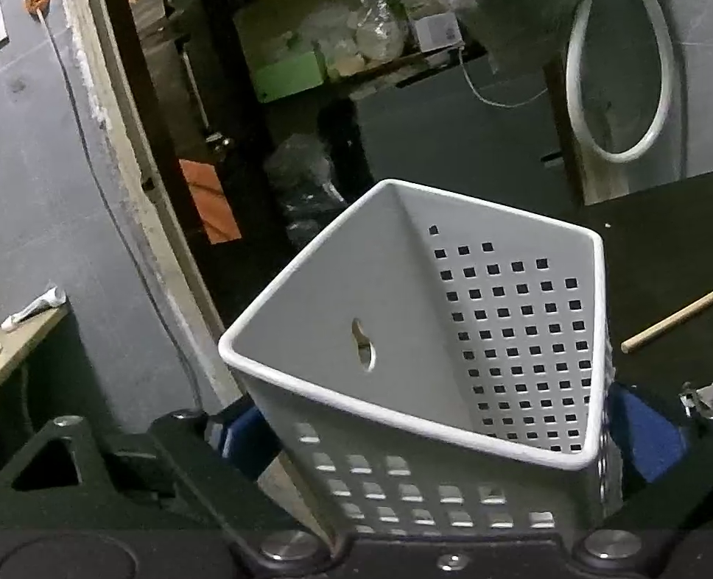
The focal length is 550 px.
How far from the surface at [273, 142] is the bin at [432, 336] (millimetres)? Return JSON.
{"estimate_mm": 1944}

Could you tell me how far apart the surface at [700, 12] and the surface at [625, 4] really are (millimetres)? Return JSON.
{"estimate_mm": 113}

Using depth, how far is the surface at [27, 275] from the surface at [333, 473] (millimetres)? Return JSON.
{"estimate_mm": 999}

What's the depth of the bin at [432, 336] in this frame (millimetres)? Return JSON.
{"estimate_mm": 222}

Let me know the depth of the surface at [27, 275]. [millimetres] Return JSON.
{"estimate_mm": 916}

Tell me which of the surface at [625, 4] and the surface at [333, 473] sits nearer to the lens. Return JSON.
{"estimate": "surface at [333, 473]"}

